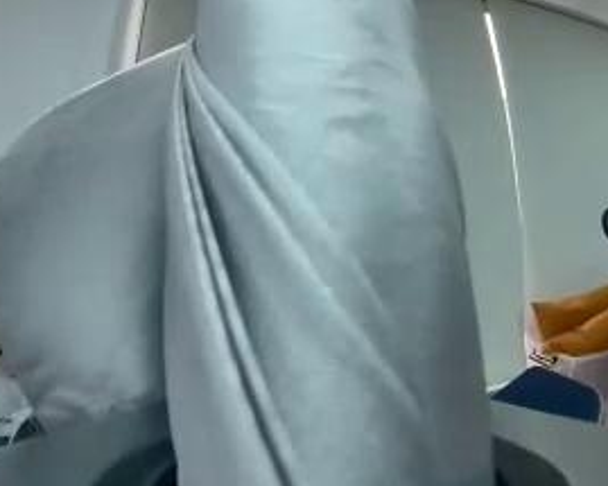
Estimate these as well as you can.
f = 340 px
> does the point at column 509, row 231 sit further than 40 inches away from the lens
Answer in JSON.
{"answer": true}
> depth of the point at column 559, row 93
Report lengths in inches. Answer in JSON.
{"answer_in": 59.3}
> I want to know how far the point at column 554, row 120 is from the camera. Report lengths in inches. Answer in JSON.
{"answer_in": 58.7}
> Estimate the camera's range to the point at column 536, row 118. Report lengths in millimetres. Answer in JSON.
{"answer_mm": 1476}
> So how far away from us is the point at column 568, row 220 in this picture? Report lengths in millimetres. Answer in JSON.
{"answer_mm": 1468}
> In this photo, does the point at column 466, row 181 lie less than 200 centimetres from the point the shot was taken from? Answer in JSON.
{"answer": true}
